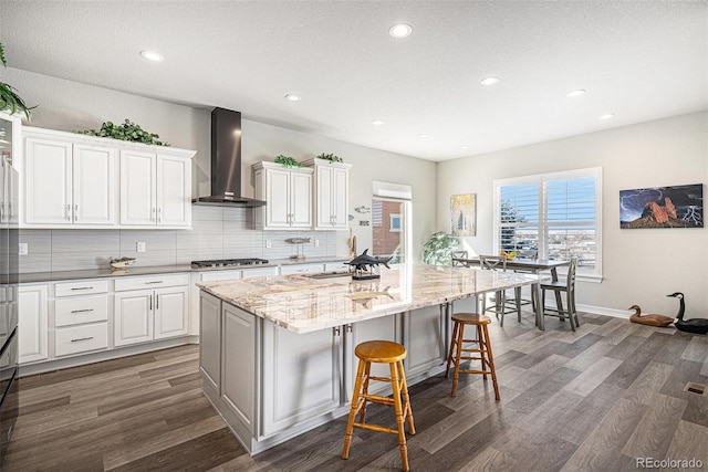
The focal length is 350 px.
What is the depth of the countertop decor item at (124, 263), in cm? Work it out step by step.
Opposite edges: (109, 264), (135, 261)
Real size ~ 28.4 cm
Apparent size = sqrt((135 - 109)**2 + (264 - 261)**2) = 26 px
Distance from the camera = focal length * real size / apparent size = 350 * 28.4 / 26 = 382.3 cm
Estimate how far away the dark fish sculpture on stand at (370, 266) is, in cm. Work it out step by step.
Opposite edges: (346, 264), (389, 264)
Real size ~ 36.7 cm
Apparent size = 389 - 346 = 43 px
Distance from the camera = focal length * real size / apparent size = 350 * 36.7 / 43 = 298.7 cm
